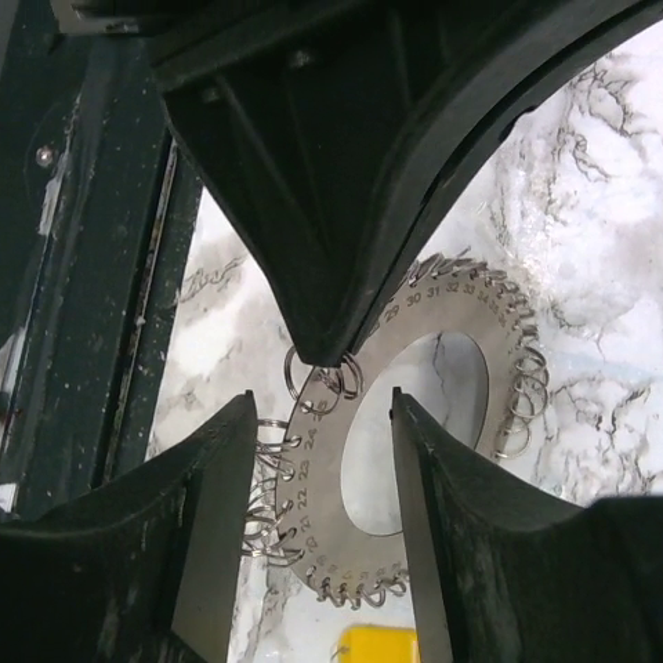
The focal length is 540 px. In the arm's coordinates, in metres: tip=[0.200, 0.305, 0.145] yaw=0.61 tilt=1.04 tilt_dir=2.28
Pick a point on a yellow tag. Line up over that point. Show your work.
Yellow tag: at (383, 641)
Going straight down, the gripper lands at: (338, 408)
Offset right in the image ≈ 0.001 m
Offset up in the image ≈ -0.110 m
Image right, in the arm's axes = (cos(yaw), sin(yaw)) = (cos(0.61), sin(0.61)) = (0.820, 0.573)
Image up, in the arm's axes = (-sin(yaw), cos(yaw)) = (-0.573, 0.820)
Move = offset right × image right + offset up × image up = 0.001 × (0.820, 0.573) + (-0.110) × (-0.573, 0.820) = (0.064, -0.090) m
New position = tip + move = (0.200, 0.305) + (0.064, -0.090) = (0.264, 0.215) m
Distance to move = √(0.064² + (-0.090)²) = 0.110 m
Already lined up (within 0.02 m)? 0.110 ≥ 0.02, so no
